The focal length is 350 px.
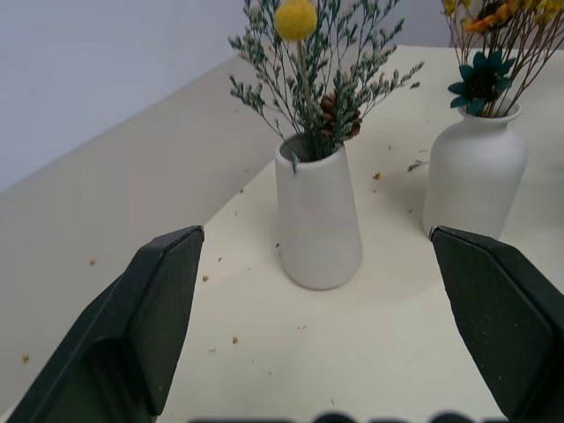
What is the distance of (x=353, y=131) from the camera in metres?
0.256

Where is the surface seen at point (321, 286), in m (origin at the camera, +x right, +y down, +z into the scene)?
(0.037, 0.068, 0.329)

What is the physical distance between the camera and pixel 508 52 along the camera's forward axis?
0.792 feet

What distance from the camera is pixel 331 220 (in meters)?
0.282

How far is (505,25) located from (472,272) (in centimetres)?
22.6

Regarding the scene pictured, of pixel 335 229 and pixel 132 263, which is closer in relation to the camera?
pixel 132 263

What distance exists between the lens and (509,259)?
0.072 m

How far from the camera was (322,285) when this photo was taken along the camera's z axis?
12.86 inches

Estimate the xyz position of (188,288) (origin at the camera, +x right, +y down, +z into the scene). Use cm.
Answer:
(-2.4, 1.9, 8.8)

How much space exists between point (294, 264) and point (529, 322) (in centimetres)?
26.2

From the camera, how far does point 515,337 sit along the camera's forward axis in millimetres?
68

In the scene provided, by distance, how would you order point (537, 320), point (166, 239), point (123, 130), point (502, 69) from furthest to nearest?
point (123, 130) > point (502, 69) > point (166, 239) > point (537, 320)

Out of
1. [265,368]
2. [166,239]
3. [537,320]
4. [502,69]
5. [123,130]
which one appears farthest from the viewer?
[123,130]

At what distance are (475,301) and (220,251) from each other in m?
0.336

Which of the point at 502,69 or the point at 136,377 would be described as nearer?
the point at 136,377

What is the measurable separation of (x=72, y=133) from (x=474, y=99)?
0.660 metres

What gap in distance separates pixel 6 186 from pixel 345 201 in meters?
0.593

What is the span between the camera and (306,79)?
23.2 centimetres

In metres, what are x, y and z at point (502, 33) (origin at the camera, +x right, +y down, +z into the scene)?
(0.153, -0.127, 0.235)

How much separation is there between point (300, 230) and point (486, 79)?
17.5cm

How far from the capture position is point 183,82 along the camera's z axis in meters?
0.803

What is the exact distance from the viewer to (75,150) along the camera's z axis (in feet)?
2.112
